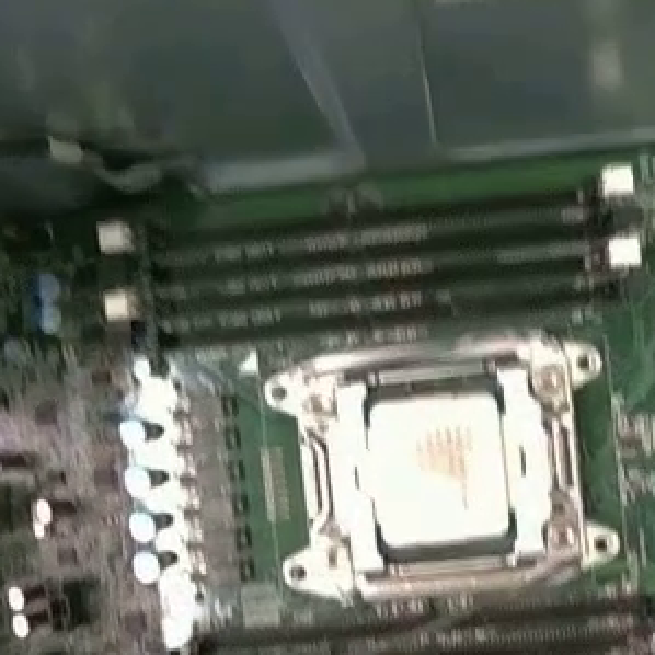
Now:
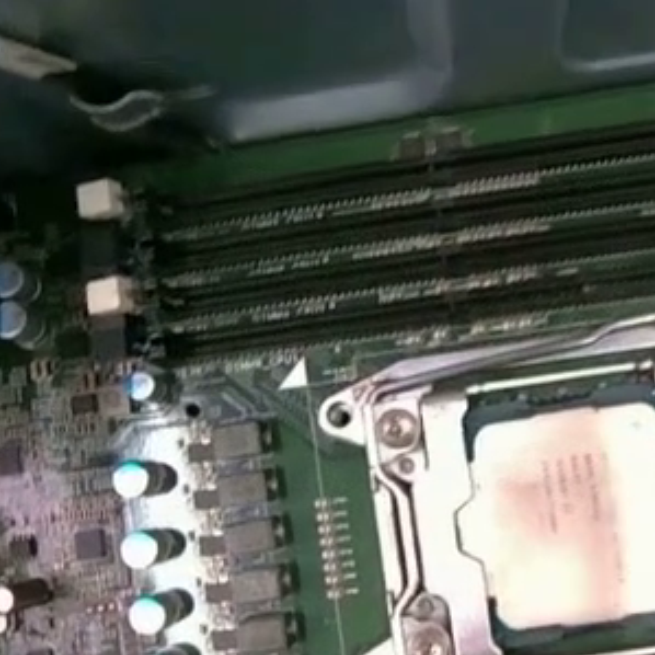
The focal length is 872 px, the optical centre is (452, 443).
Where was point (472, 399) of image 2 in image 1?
[370, 385]
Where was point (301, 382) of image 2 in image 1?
[253, 367]
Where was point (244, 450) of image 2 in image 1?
[212, 414]
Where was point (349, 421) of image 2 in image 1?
[285, 396]
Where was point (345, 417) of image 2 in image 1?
[282, 393]
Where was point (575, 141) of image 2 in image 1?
[451, 205]
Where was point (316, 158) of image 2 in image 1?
[269, 208]
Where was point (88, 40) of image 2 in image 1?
[111, 141]
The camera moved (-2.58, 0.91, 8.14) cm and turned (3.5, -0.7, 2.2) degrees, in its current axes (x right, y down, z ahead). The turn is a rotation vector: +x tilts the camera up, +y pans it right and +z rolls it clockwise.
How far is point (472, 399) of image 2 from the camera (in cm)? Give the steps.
Match in image 1: (370, 385)
Lens distortion: small
Corrected for the turn = (370, 385) rotated by (-3.5, 0.7, -2.2) degrees = (380, 441)
Disparity in x = 380 - 472 = -92 px
Pixels from centre = 380 - 452 = -72 px
Depth = (focal length * move right - pixels from centre * move ahead) / disparity = (872 * (-2.58) - (-72) * 8.14) / (-92) = (-2249.76 - (-586.08)) / (-92) = -1663.68 / (-92) = 18.1 cm
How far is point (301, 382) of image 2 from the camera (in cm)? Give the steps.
Match in image 1: (253, 367)
Lens distortion: small
Corrected for the turn = (253, 367) rotated by (-3.5, 0.7, -2.2) degrees = (263, 428)
Disparity in y = 428 - 382 = 46 px
Pixels from centre = 428 - 443 = -15 px
Depth = (focal length * move down - pixels from centre * move ahead) / disparity = (872 * 0.91 - (-15) * 8.14) / 46 = (793.52 - (-122.1)) / 46 = 915.62 / 46 = 19.9 cm
